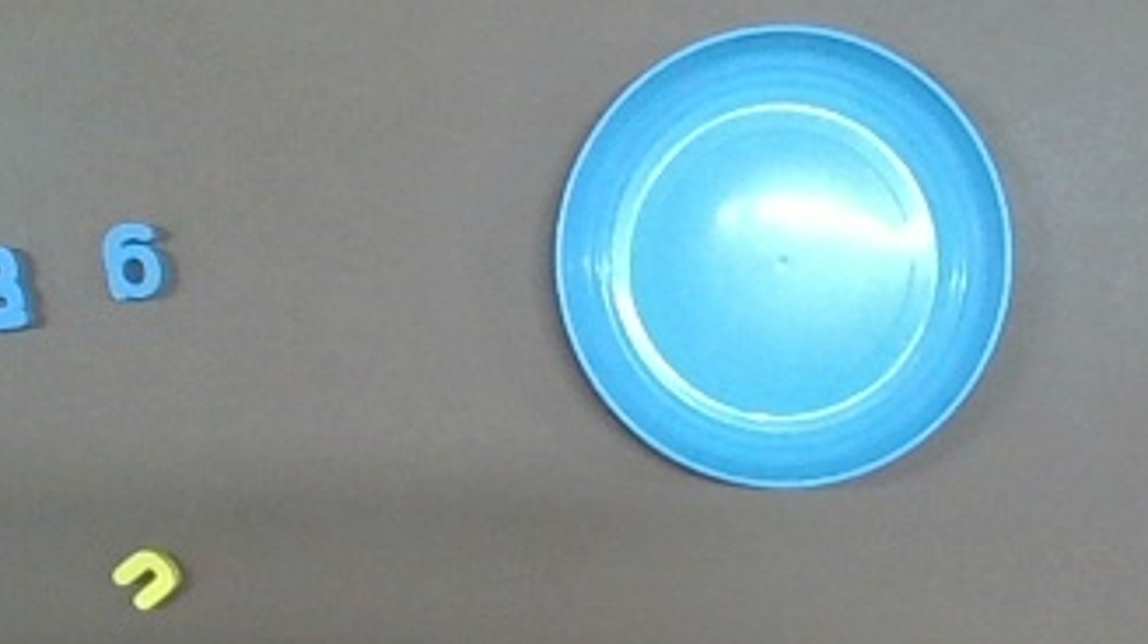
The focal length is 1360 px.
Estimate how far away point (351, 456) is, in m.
0.615
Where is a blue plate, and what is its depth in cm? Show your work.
Pixel: (785, 246)
Edge pixels: (784, 26), (784, 484)
Apparent size = 484 - 26 = 458 px
Physical size ≈ 19.5 cm
Distance = focal length * physical size / apparent size = 1360 * 19.5 / 458 = 57.9 cm
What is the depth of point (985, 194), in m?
0.585
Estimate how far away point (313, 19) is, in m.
0.586
